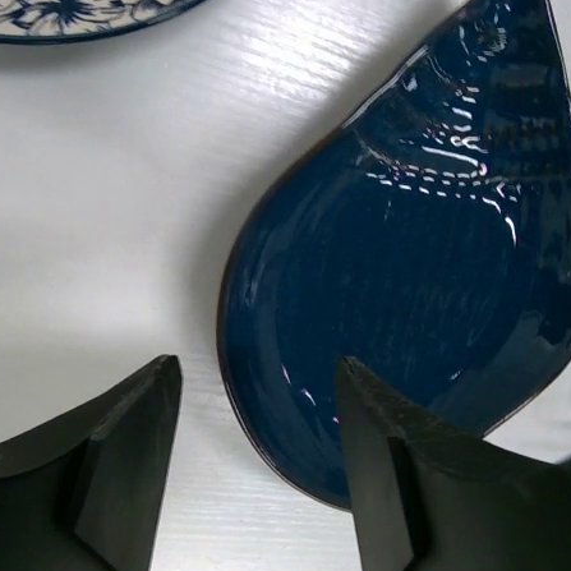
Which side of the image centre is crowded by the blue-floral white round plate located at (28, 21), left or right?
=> left
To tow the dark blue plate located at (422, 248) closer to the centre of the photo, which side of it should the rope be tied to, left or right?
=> left
